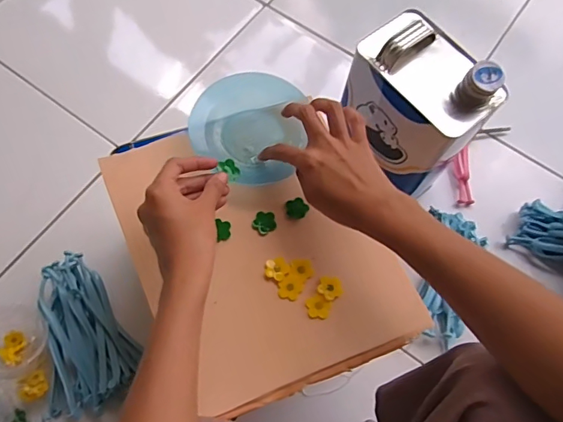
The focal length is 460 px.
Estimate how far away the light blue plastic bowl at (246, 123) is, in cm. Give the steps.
Endpoints: (187, 132), (305, 133)
Real size: about 12.4 cm
Size in the image = sqrt((305 - 187)^2 + (133 - 132)^2) = 118 px
Distance from the camera = focal length * real size / size in the image = 460 * 12.4 / 118 = 48.3 cm
